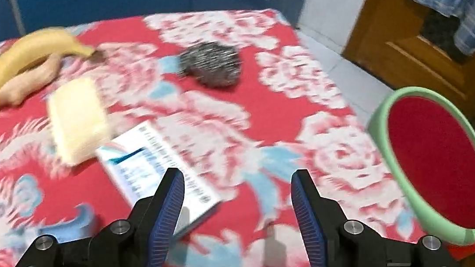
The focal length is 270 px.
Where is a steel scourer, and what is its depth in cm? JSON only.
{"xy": [208, 63], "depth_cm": 25.1}
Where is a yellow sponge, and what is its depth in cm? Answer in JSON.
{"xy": [77, 126], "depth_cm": 19.3}
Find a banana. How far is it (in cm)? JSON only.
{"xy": [27, 58], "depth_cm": 23.9}
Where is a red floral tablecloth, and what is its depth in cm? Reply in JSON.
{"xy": [202, 264], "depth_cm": 15.6}
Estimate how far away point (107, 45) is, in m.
0.297
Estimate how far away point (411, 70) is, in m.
1.099
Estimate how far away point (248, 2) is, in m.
0.951
